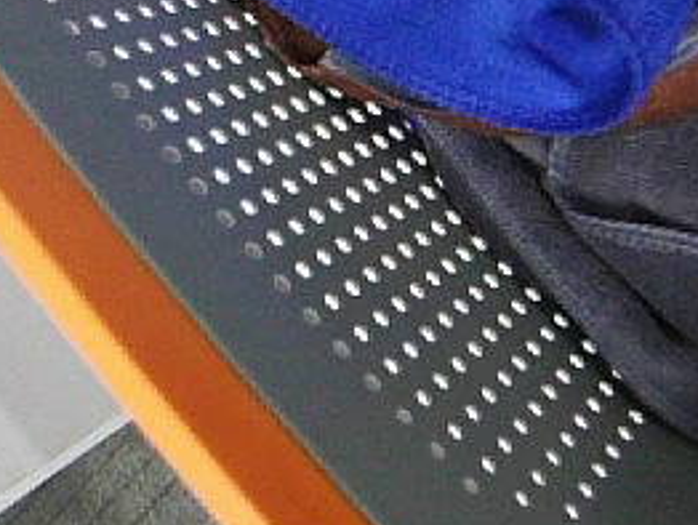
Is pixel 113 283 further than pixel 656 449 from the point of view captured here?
No

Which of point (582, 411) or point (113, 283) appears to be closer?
point (113, 283)

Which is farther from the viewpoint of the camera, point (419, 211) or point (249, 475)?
point (419, 211)

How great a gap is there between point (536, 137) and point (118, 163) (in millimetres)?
124

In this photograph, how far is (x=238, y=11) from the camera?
35.7 centimetres

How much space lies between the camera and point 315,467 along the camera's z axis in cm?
26.0

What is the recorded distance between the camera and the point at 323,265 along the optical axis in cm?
30.7

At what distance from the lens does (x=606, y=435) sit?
0.332 meters

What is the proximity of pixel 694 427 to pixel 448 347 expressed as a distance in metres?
0.070

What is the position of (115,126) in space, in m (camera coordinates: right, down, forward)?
(-0.051, -0.030, 0.286)

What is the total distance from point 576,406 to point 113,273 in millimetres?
135

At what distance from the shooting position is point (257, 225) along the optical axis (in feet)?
0.983

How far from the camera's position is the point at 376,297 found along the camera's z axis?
0.312 m

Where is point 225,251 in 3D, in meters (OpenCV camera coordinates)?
(-0.027, -0.002, 0.284)

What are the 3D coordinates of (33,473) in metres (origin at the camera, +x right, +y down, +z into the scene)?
(-0.098, 0.064, 0.414)

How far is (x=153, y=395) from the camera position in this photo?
241 millimetres

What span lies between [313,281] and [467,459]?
0.052 meters

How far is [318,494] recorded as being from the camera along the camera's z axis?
10.05 inches

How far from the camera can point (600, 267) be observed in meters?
0.345

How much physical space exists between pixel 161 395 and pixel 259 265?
57mm

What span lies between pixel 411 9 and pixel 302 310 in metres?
0.089
